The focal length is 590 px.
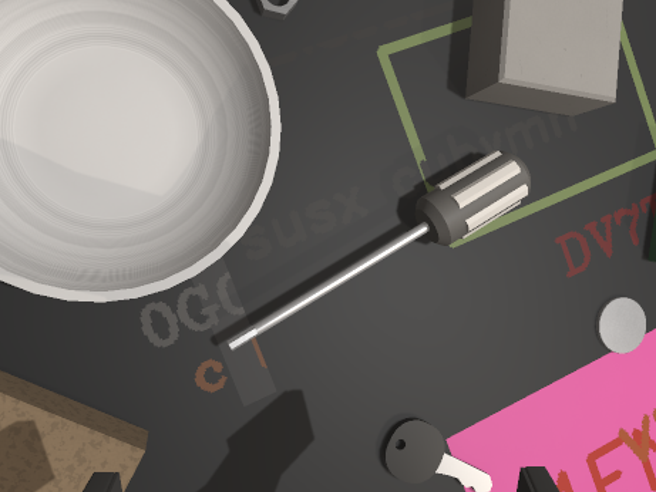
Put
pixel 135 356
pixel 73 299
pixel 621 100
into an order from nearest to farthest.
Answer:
1. pixel 73 299
2. pixel 135 356
3. pixel 621 100

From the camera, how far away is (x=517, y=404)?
0.760ft

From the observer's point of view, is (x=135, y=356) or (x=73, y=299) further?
(x=135, y=356)

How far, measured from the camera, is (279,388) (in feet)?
0.685

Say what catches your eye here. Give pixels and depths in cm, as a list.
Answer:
- key [427, 457]: 21.9 cm
- block [544, 44]: 20.3 cm
- bowl [114, 127]: 19.1 cm
- screwdriver [436, 219]: 20.2 cm
- coin [621, 324]: 24.1 cm

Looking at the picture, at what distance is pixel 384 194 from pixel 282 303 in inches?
2.16

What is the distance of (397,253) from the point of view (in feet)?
0.718

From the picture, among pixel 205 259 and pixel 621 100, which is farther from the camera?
pixel 621 100

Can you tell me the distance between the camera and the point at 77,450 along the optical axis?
0.571ft

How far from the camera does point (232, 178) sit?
19.2cm

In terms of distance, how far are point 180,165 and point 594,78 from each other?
0.148 metres

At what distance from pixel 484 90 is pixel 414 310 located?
8.4 cm

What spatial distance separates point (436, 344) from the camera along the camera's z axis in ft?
0.732

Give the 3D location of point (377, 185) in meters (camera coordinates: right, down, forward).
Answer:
(0.018, -0.022, 0.217)

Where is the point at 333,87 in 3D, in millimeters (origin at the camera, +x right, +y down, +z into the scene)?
(2, -57, 212)

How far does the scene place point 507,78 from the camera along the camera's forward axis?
19.9cm

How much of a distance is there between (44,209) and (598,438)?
0.225 metres

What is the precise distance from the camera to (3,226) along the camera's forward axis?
17.6cm
